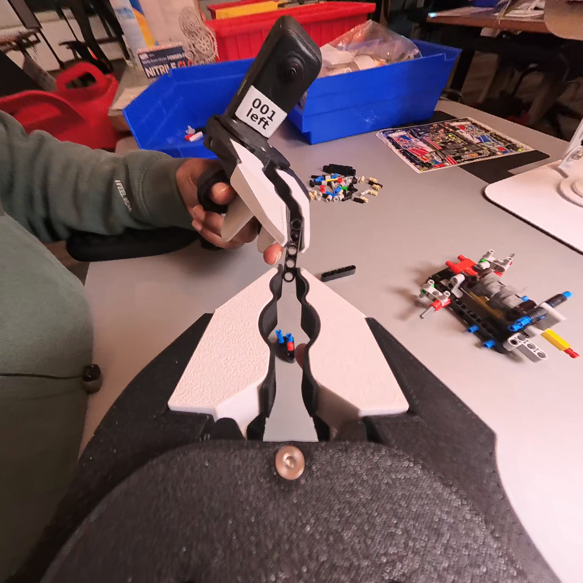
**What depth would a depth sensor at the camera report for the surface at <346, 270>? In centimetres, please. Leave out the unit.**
26.5

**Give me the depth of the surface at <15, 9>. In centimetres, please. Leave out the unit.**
221.6

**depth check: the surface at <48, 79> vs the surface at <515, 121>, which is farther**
surface at <48, 79>

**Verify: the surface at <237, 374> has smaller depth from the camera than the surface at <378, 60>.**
Yes

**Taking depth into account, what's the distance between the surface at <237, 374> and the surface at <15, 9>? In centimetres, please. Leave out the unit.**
417.1

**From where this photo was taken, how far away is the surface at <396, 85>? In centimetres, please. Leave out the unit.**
43.5

